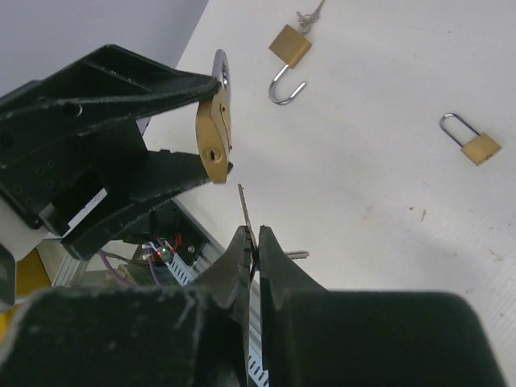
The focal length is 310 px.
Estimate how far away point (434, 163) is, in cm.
39.4
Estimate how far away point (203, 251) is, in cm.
60.4
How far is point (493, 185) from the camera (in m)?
0.36
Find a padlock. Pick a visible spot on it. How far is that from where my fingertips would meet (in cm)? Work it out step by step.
Where the fingertips would meet: pixel (256, 232), depth: about 14.9 cm
Padlock: pixel (482, 147), depth: about 35.9 cm
Forward = object depth - fingertip depth = 35.9 - 14.9 = 21.0 cm
Right of the fingertips: about 25.9 cm
Down from the fingertips: about -7.4 cm
Straight-line distance = sqrt(forward^2 + right^2 + down^2) = sqrt(21.0^2 + 25.9^2 + (-7.4)^2) = 34.2 cm
